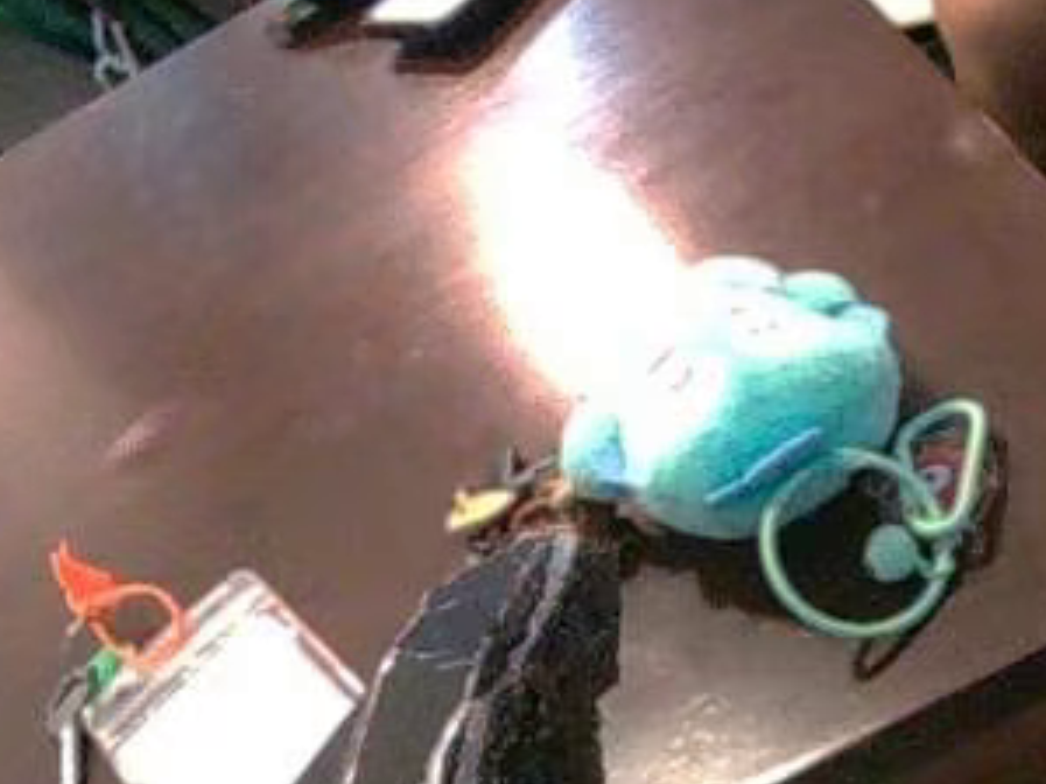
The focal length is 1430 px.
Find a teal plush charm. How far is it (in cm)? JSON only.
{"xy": [771, 369], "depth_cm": 31.2}
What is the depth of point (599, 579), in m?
0.107
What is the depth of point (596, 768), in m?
0.103
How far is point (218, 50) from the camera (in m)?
0.785
